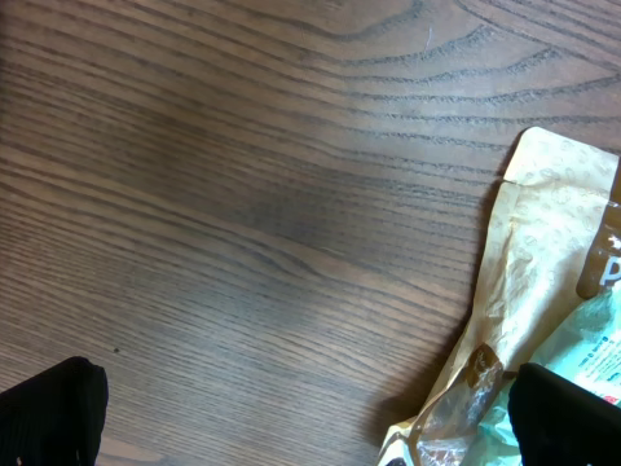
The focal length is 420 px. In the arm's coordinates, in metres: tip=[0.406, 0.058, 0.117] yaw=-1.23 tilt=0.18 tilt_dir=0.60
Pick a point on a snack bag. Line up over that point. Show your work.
Snack bag: pixel (598, 224)
Where the gripper would land: (311, 233)
Error right in the picture ≈ 0.131 m
Error up in the picture ≈ 0.012 m
Picture right, in the arm's axes = (cos(yaw), sin(yaw)) = (cos(-1.23), sin(-1.23)) = (0.334, -0.942)
Picture up, in the arm's axes = (-sin(yaw), cos(yaw)) = (0.942, 0.334)
Move = error right · picture right + error up · picture up = 0.131 · (0.334, -0.942) + 0.012 · (0.942, 0.334) = (0.055, -0.119) m
Goal = tip + move = (0.406, 0.058) + (0.055, -0.119) = (0.461, -0.061) m
Length of the move = √(0.055² + (-0.119)²) = 0.131 m
Lined up before moving (within 0.02 m)? 0.131 ≥ 0.02, so no
